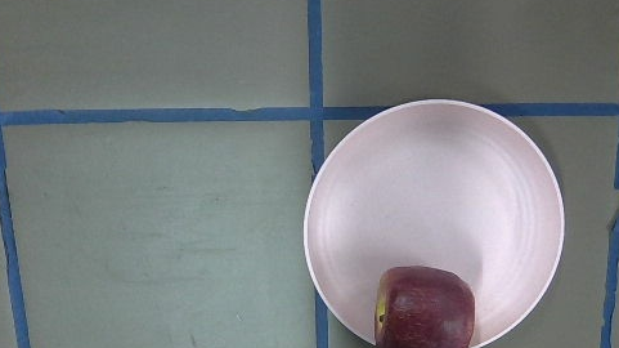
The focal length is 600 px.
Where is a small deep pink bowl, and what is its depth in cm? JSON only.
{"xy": [438, 183], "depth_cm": 47.2}
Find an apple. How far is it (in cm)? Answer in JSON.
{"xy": [424, 325], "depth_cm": 41.2}
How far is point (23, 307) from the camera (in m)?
0.481
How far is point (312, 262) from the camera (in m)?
0.457
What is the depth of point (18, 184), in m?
0.460
